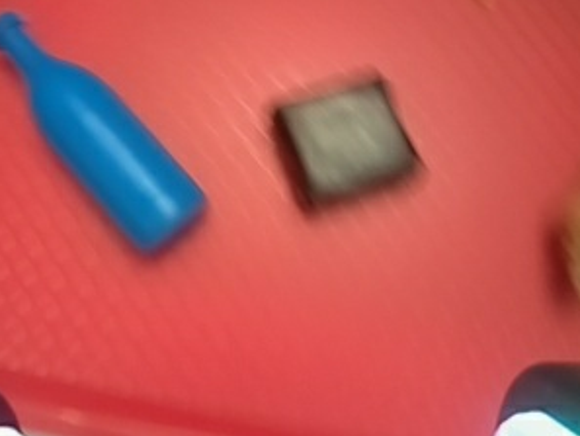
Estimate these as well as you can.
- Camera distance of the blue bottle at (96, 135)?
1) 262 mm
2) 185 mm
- 1
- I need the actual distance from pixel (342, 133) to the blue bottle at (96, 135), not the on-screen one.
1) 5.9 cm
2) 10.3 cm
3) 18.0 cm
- 2
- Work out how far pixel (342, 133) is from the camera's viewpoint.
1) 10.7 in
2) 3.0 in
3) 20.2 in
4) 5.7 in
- 1
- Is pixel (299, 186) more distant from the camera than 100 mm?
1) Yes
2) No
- 1
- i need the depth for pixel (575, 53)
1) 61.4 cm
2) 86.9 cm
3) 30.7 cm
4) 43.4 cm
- 3
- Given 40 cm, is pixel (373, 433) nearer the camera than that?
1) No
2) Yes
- 2
